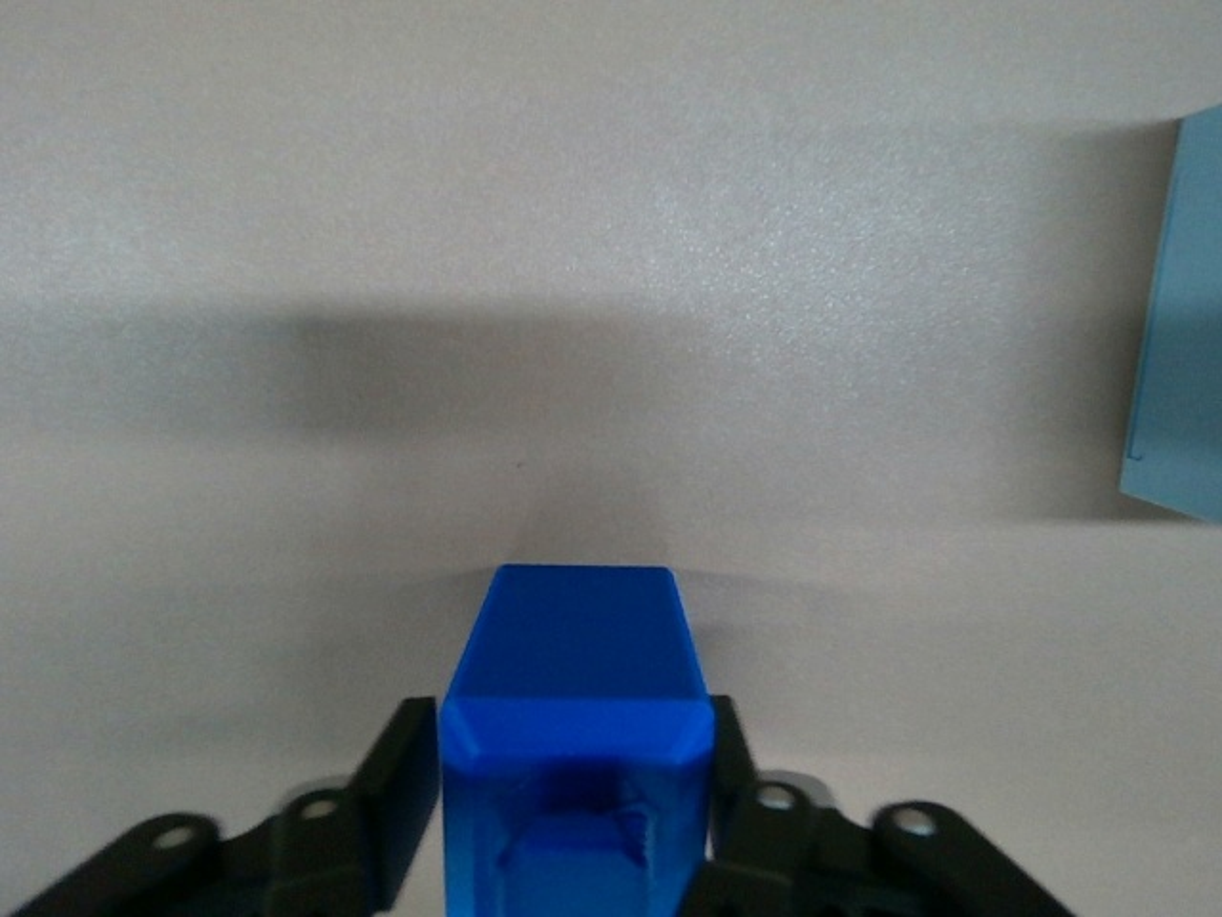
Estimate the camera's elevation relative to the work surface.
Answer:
The camera is 179mm above the work surface.
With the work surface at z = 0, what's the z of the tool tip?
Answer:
The fingertips are 37mm off the work surface.
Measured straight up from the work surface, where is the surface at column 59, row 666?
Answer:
Relative to the work surface, the height of the surface at column 59, row 666 is 0mm.
